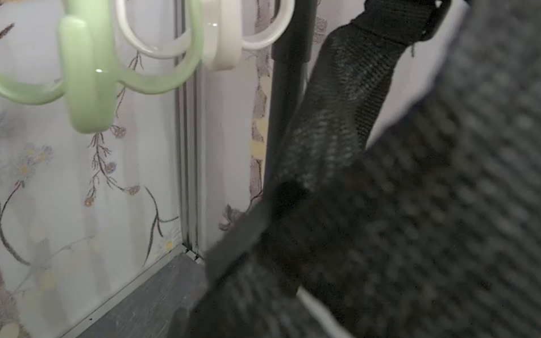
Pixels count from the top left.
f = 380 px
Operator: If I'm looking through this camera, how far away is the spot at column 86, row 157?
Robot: 59.9 centimeters
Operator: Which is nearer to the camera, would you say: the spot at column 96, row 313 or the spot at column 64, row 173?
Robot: the spot at column 64, row 173
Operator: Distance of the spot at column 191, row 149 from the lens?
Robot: 75.7 centimeters
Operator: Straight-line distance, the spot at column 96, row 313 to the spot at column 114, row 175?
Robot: 23.8 centimeters
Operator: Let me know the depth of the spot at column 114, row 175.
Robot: 66.2 centimeters
